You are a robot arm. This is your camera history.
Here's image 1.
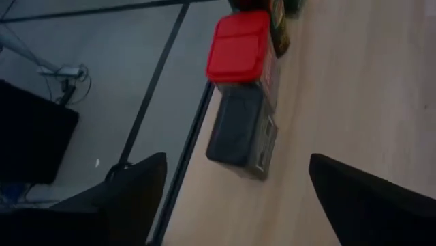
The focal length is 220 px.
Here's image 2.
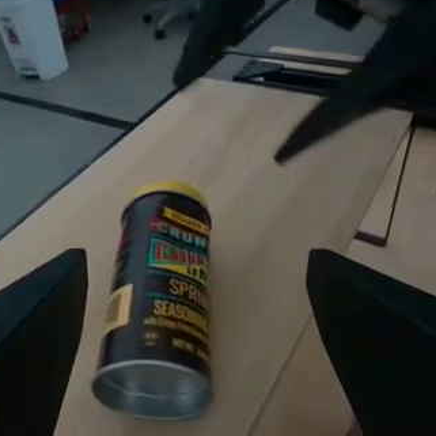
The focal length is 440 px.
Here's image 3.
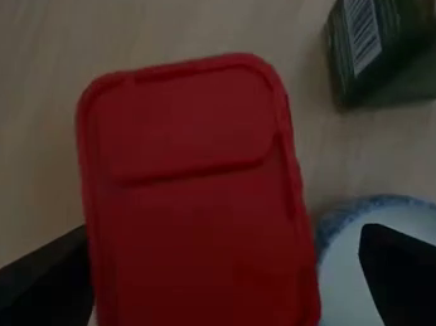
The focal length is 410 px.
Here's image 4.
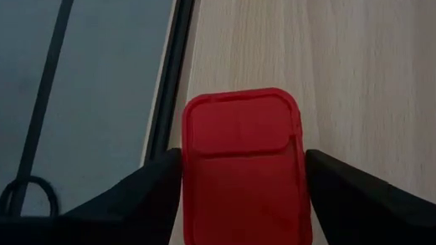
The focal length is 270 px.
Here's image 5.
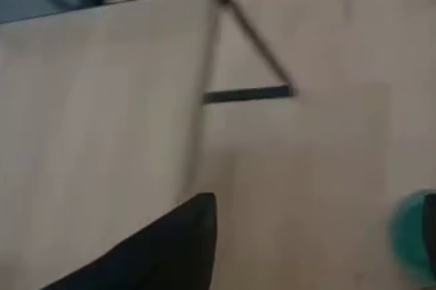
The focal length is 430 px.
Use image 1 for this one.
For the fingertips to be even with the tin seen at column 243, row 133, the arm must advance 4 cm.
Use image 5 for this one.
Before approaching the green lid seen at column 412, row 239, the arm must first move 5 cm to the right and 6 cm down.
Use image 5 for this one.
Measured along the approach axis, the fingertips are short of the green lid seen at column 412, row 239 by 8 cm.
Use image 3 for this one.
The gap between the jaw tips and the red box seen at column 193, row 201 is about 3 cm.
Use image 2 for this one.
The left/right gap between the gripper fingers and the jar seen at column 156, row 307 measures 1 cm to the left.
